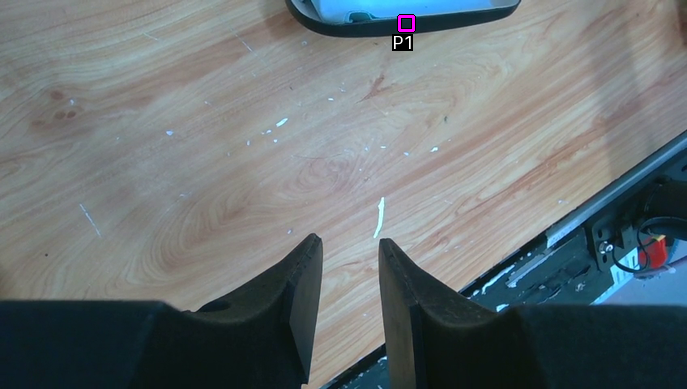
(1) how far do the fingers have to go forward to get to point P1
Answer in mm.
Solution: 130 mm.
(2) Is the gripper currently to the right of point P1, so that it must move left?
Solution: No.
